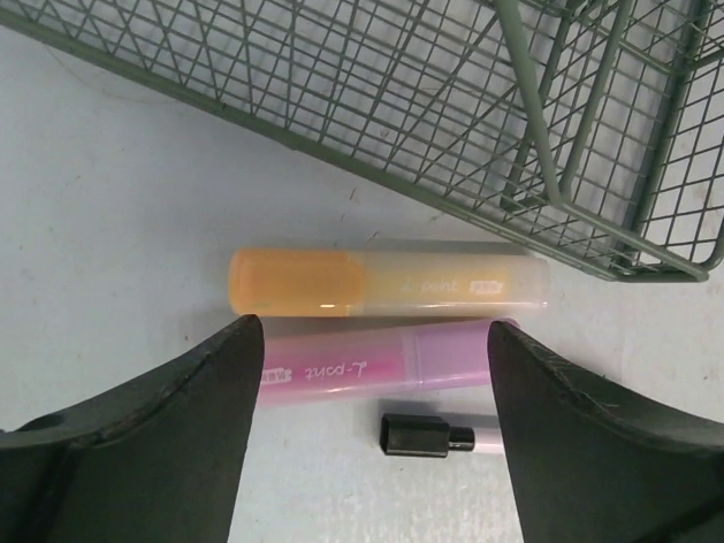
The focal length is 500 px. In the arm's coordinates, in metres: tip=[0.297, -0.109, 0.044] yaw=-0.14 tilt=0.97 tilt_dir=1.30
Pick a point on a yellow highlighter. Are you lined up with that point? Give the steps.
Yellow highlighter: pixel (288, 283)
Going straight down, the gripper lands at: (360, 329)
Offset right in the picture ≈ -0.024 m
Offset up in the picture ≈ 0.016 m
Picture right, in the arm's axes = (cos(yaw), sin(yaw)) = (cos(-0.14), sin(-0.14)) = (0.990, -0.140)
Picture up, in the arm's axes = (-sin(yaw), cos(yaw)) = (0.140, 0.990)
Move = offset right × picture right + offset up × picture up = -0.024 × (0.990, -0.140) + 0.016 × (0.140, 0.990) = (-0.022, 0.019) m
New position = tip + move = (0.297, -0.109) + (-0.022, 0.019) = (0.275, -0.090) m
Distance to move = √((-0.022)² + 0.019²) = 0.029 m
Lined up (within 0.02 m)? 0.029 ≥ 0.02, so no
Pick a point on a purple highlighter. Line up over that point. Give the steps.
Purple highlighter: pixel (376, 362)
Going straight down, the gripper lands at: (360, 329)
Offset right in the picture ≈ 0.006 m
Offset up in the picture ≈ -0.011 m
Picture right, in the arm's axes = (cos(yaw), sin(yaw)) = (cos(-0.14), sin(-0.14)) = (0.990, -0.140)
Picture up, in the arm's axes = (-sin(yaw), cos(yaw)) = (0.140, 0.990)
Move = offset right × picture right + offset up × picture up = 0.006 × (0.990, -0.140) + (-0.011) × (0.140, 0.990) = (0.004, -0.012) m
New position = tip + move = (0.297, -0.109) + (0.004, -0.012) = (0.301, -0.121) m
Distance to move = √(0.004² + (-0.012)²) = 0.013 m
Lined up before the move (within 0.02 m)? 0.013 < 0.02, so yes
